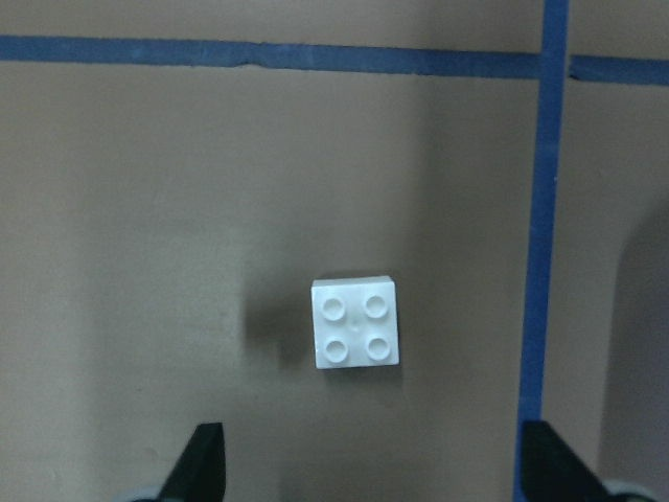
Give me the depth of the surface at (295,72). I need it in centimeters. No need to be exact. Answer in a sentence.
In this image, the depth of the surface at (295,72) is roughly 20 centimeters.

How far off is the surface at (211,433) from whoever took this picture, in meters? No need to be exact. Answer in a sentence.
The camera is separated from the surface at (211,433) by 0.14 meters.

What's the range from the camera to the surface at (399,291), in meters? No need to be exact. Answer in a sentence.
The surface at (399,291) lies at roughly 0.20 meters from the camera.

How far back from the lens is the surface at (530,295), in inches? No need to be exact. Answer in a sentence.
The estimated depth of the surface at (530,295) from the camera is 8 inches.

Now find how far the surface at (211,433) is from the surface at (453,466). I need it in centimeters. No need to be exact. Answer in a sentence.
A straight line from the surface at (453,466) to the surface at (211,433) would be 12 centimeters long.

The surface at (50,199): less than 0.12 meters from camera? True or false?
False.

